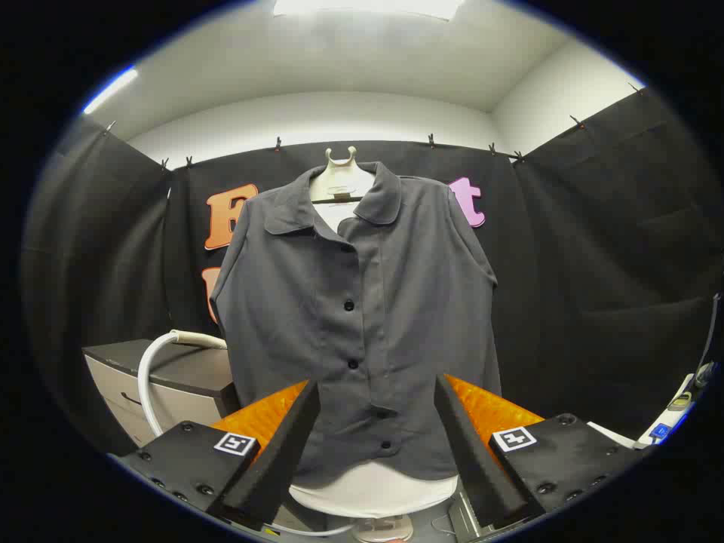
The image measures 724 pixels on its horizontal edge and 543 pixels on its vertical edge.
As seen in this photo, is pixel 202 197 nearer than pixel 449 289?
No

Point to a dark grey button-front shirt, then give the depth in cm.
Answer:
[360,317], 34.5 cm

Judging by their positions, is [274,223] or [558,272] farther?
[558,272]

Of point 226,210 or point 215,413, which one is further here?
point 226,210

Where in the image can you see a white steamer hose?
[144,378]

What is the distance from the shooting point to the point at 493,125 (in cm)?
170.4

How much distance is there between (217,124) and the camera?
1.392 metres

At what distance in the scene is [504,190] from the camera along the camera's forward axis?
3.394 ft

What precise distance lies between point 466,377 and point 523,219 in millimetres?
1063

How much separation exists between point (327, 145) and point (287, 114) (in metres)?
0.845

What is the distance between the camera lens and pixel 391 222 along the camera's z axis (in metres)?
0.383

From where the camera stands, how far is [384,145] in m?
1.080

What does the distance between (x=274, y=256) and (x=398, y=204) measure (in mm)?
221

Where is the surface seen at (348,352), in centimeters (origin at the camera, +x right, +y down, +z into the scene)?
(-2.0, 13.2, 33.4)

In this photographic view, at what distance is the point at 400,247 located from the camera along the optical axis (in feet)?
1.229

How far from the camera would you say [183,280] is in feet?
3.387

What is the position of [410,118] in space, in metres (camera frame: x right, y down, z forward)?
(0.361, -1.410, 1.591)

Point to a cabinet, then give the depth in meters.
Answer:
[182,369], 0.402 meters

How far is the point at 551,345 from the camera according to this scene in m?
0.874

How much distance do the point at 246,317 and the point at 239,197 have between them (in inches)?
39.58
